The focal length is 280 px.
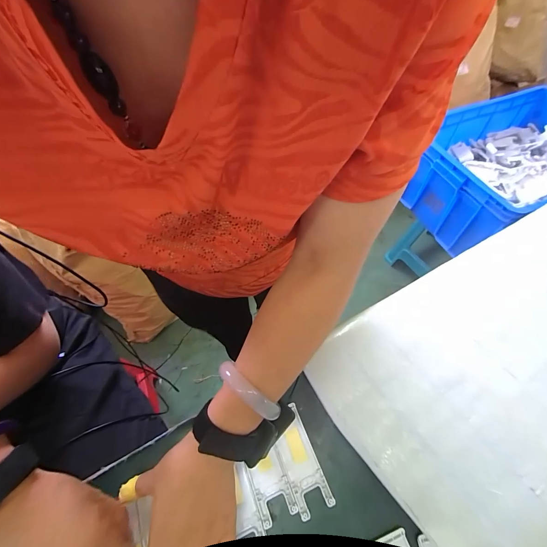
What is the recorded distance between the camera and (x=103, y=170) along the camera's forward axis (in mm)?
197

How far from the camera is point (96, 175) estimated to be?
196mm

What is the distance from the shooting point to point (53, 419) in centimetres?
43.1

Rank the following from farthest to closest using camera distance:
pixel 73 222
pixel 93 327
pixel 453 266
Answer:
1. pixel 93 327
2. pixel 453 266
3. pixel 73 222

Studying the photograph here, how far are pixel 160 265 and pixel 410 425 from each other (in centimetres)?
33.5

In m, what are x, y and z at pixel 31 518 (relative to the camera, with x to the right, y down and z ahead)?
(-0.187, 0.189, 0.212)

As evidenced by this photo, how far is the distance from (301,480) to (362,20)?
0.392 m

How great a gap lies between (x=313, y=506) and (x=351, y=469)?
2.24 inches

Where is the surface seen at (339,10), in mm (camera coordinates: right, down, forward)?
(30, -119, 125)

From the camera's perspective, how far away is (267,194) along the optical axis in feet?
0.653

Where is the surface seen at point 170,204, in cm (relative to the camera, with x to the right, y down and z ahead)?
(-7.8, -5.2, 21.1)

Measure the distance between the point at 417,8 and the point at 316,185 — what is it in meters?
0.088

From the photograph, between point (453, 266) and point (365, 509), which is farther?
point (453, 266)

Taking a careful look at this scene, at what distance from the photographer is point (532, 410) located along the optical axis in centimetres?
33.4

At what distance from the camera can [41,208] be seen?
186 mm

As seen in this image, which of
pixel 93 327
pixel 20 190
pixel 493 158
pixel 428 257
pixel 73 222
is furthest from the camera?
pixel 428 257

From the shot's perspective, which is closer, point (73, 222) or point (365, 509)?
point (73, 222)

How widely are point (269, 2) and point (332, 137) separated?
68mm

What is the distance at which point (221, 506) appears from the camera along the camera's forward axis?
0.856 feet

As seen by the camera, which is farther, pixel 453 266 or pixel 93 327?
pixel 93 327

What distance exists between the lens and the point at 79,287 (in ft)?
3.027

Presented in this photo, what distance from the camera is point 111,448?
18.50 inches

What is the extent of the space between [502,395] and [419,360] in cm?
9.9
